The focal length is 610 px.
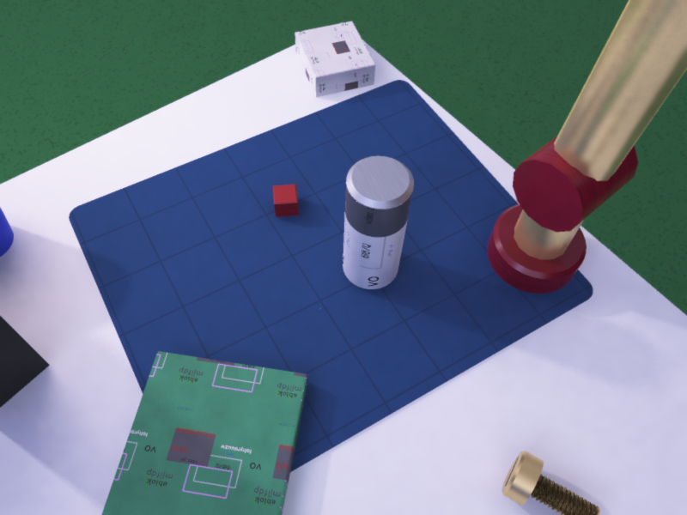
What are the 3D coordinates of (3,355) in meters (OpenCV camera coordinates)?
(-0.265, 0.076, 0.475)

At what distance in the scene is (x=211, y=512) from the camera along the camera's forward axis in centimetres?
45.0

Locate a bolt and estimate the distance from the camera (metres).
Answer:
(541, 488), 0.458 metres

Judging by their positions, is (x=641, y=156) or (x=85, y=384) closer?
(x=85, y=384)

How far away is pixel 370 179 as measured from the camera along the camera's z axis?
0.473 m

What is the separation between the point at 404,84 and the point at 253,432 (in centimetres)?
44.4

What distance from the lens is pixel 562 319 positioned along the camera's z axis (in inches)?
22.21

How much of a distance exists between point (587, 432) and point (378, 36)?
185.3cm

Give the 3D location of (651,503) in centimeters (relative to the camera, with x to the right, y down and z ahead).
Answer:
(24.2, 19.3, 48.0)

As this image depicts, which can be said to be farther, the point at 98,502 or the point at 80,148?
the point at 80,148

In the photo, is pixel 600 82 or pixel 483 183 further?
pixel 483 183

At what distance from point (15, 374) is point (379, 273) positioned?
1.032 ft

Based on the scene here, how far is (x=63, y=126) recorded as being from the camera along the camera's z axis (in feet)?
6.103

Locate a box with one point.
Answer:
[335,58]

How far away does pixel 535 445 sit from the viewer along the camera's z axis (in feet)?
1.647

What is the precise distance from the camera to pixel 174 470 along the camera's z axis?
1.528 feet

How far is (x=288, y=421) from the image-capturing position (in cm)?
48.8

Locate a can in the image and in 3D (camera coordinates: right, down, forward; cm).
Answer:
[375,220], at (2.5, -2.9, 47.6)

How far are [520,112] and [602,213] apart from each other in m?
0.428

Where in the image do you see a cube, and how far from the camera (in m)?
[285,200], 0.599 m

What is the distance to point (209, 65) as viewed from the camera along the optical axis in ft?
6.627
